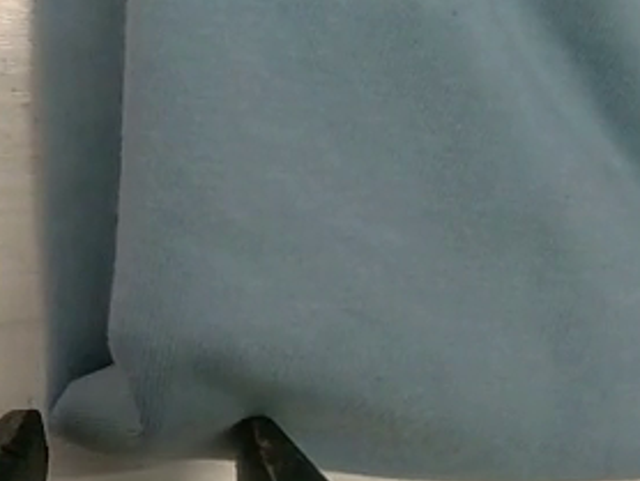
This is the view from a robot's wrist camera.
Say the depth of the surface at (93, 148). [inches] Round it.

Around 6 inches.

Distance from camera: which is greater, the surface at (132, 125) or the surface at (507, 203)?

The surface at (507, 203).

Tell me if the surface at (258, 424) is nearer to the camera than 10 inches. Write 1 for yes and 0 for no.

1

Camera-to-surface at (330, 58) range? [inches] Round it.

Around 6 inches.

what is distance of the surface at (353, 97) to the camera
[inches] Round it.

Around 6 inches.

